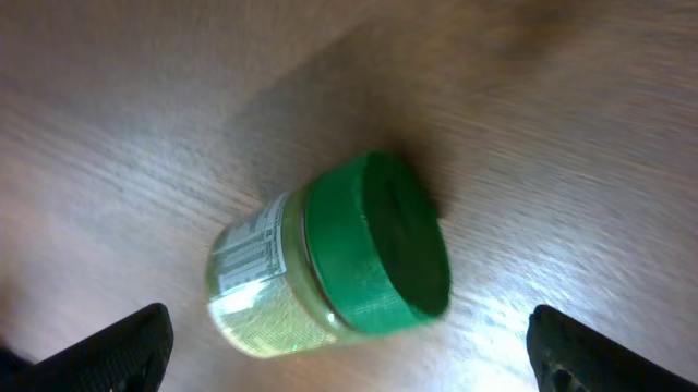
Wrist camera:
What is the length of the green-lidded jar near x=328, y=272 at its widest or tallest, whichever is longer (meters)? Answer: Best guess, 0.101 metres.
